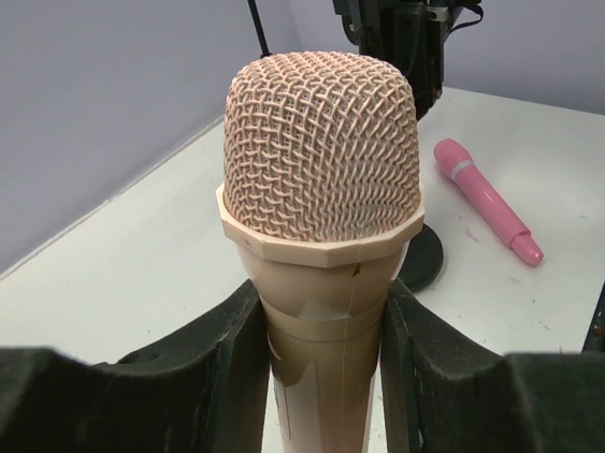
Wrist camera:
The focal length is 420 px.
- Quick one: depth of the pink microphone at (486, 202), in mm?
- It's roughly 540 millimeters from the lens.
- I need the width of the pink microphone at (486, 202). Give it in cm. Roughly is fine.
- Maybe 3 centimeters.
